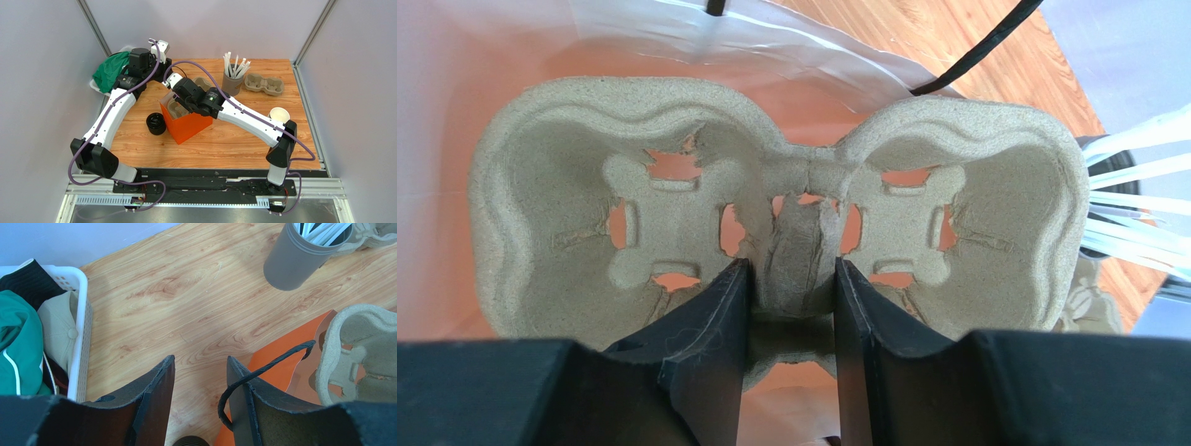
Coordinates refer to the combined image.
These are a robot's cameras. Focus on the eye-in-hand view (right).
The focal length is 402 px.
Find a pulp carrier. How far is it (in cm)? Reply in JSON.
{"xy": [547, 186], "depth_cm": 13.4}
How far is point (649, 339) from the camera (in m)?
0.075
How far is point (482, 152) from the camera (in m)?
0.118
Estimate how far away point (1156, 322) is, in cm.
67.3
